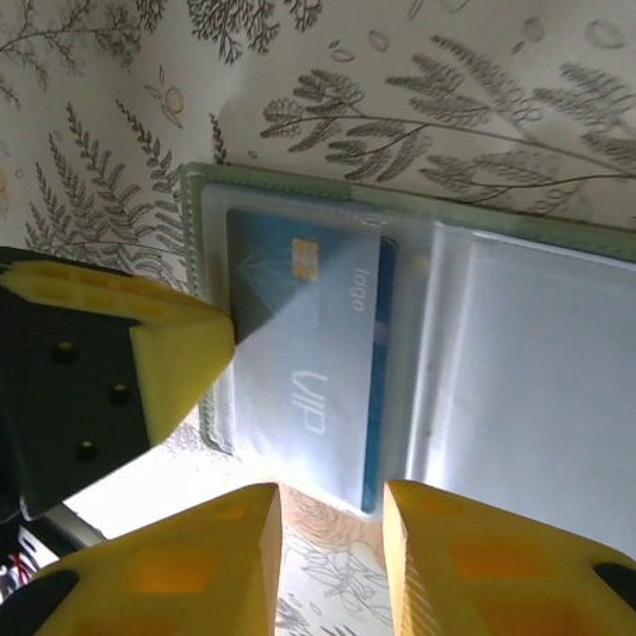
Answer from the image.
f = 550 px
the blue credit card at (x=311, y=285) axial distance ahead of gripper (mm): 66
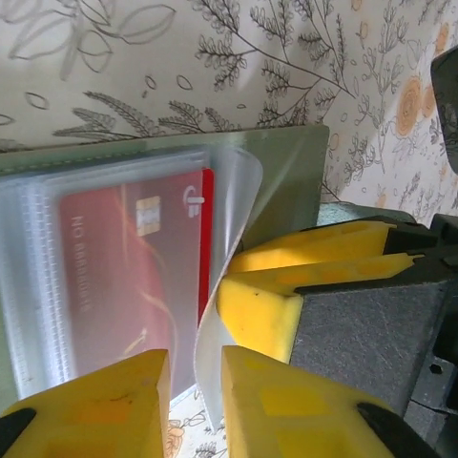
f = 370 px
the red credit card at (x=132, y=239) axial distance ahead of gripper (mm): 31
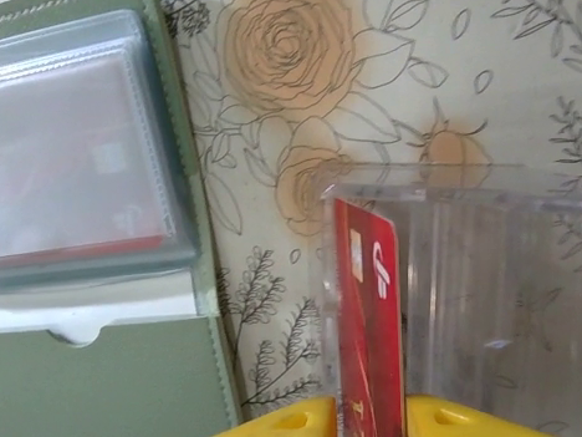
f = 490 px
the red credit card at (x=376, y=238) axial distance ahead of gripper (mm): 8
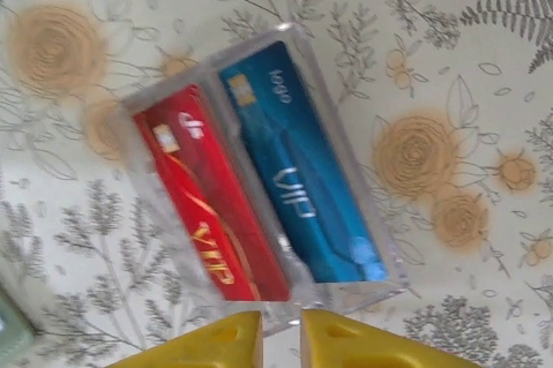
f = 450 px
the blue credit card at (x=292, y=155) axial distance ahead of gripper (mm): 79
